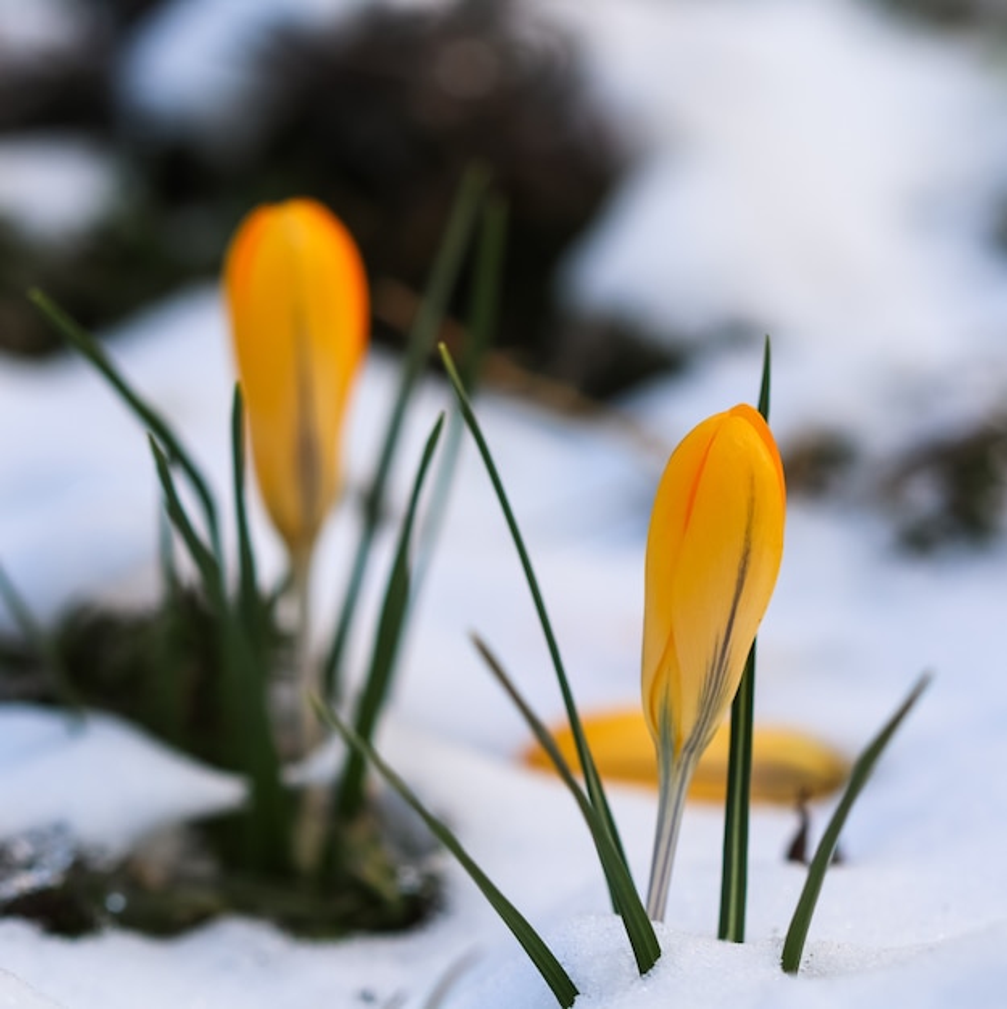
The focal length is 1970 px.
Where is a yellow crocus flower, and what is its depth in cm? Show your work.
Pixel: (706, 598)
Edges: (653, 917), (740, 405)
Span in the image = √((740 - 653)² + (917 - 405)²) = 519 px
Physical span ≈ 5.1 cm
Depth = focal length · physical span / span in the image = 1970 · 5.1 / 519 = 19.4 cm
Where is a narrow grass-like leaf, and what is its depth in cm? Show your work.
Pixel: (741, 772)
Edges: (732, 942), (766, 337)
Span in the image = √((766 - 732)² + (942 - 337)²) = 606 px
Physical span ≈ 6.4 cm
Depth = focal length · physical span / span in the image = 1970 · 6.4 / 606 = 20.8 cm
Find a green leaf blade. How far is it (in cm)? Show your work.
Pixel: (835, 832)
Edges: (780, 964), (925, 674)
Span in the image = √((925 - 780)² + (964 - 674)²) = 324 px
Physical span ≈ 3.2 cm
Depth = focal length · physical span / span in the image = 1970 · 3.2 / 324 = 19.5 cm
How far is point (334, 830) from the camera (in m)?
0.261
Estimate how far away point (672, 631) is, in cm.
19.8
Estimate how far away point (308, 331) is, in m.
0.245
